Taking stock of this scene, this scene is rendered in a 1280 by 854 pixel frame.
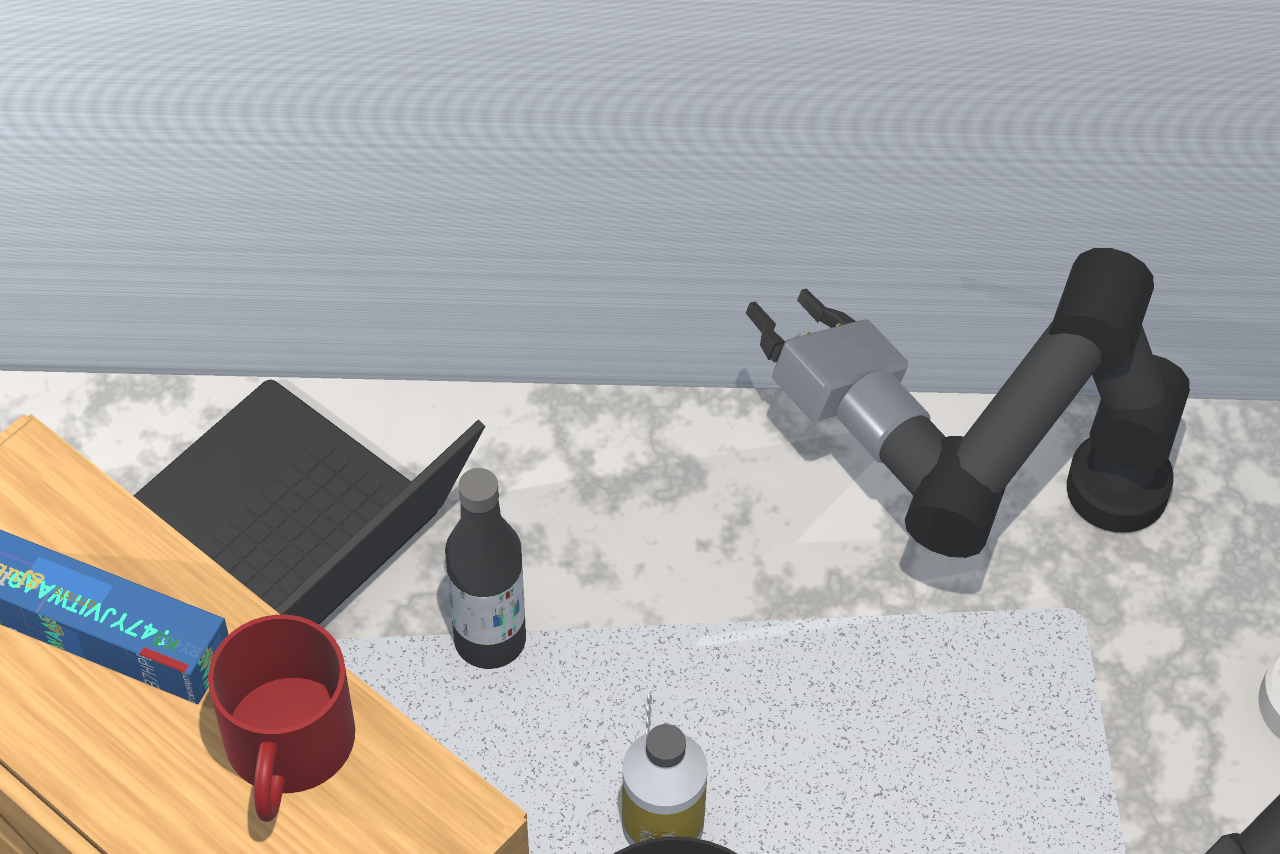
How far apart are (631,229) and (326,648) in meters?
0.78

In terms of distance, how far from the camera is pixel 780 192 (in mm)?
2232

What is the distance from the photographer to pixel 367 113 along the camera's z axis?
216.1cm

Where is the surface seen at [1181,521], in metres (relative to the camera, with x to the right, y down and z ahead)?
(0.464, 0.081, 2.243)

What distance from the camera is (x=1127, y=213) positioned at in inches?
88.39

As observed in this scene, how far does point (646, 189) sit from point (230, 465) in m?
0.43

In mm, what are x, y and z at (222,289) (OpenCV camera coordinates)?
(-377, -124, 2362)

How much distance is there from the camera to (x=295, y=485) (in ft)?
7.35

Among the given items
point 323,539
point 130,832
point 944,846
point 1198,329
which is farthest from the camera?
point 1198,329

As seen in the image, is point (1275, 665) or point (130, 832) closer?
point (130, 832)

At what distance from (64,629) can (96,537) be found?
0.09m

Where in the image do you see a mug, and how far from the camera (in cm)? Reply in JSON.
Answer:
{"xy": [281, 694], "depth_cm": 162.8}

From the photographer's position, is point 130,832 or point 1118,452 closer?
point 130,832

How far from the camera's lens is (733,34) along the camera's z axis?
6.802 ft

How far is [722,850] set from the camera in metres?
2.01

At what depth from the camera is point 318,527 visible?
7.270ft

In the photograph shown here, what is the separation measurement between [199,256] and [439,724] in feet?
1.63

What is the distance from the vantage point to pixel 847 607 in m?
2.19
